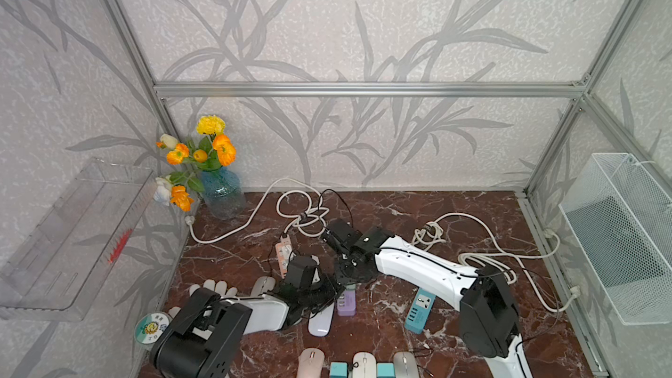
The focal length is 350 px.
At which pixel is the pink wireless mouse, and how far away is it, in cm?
(311, 361), 82.8 cm
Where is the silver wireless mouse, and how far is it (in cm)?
(406, 367), 82.7 cm
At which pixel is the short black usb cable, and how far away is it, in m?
(418, 350), 0.874 m
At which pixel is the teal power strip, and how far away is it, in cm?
(416, 321), 89.5 cm
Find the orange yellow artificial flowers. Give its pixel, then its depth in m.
(213, 149), 0.809 m
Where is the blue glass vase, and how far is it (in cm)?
(224, 198), 108.5 cm
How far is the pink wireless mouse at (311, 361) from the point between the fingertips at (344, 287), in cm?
20.7
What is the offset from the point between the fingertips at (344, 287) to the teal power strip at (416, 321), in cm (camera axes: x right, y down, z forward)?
18.8, 7.7, -5.0
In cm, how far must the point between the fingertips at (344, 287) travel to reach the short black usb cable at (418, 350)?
24.9
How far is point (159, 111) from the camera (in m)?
0.989
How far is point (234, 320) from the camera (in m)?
0.494
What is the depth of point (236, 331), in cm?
48.9
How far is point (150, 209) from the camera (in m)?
0.990
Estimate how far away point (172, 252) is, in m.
1.101
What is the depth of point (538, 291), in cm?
97.5
